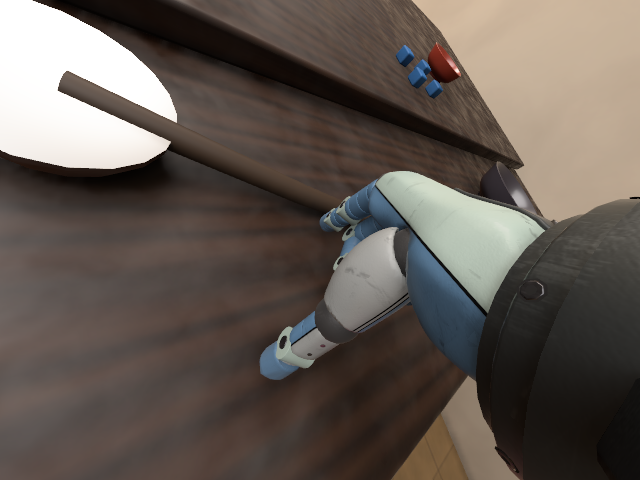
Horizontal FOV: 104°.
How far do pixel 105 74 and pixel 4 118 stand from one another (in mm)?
50

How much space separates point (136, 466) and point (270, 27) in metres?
0.311

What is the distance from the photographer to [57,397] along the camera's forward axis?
0.295 feet

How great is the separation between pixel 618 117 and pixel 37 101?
1388 millimetres

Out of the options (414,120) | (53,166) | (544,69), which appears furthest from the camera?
(544,69)

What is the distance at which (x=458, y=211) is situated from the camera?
0.065 metres

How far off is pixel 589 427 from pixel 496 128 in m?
1.154

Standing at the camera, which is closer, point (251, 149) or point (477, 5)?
point (251, 149)

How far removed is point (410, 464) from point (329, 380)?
1.460 meters

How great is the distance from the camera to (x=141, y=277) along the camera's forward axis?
11.9cm

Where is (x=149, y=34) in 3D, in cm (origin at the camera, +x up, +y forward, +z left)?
(14.8, 17.9, 12.3)

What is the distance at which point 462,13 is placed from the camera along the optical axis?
3.726ft

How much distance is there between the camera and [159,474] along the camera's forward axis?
0.097 metres

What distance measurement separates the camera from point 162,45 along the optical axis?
18.4 cm

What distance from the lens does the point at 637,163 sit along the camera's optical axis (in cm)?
82.1

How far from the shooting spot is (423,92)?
18.61 inches

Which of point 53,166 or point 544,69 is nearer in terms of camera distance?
point 53,166

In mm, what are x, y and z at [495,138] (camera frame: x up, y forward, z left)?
(322, 790, -556)

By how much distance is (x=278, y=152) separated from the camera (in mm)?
211

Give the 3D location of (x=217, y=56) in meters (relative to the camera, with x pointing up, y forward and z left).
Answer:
(0.153, 0.207, 0.085)

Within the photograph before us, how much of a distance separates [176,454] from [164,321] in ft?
0.176

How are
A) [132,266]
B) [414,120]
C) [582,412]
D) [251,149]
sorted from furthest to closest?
[414,120], [251,149], [132,266], [582,412]

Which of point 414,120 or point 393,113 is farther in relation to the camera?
point 414,120
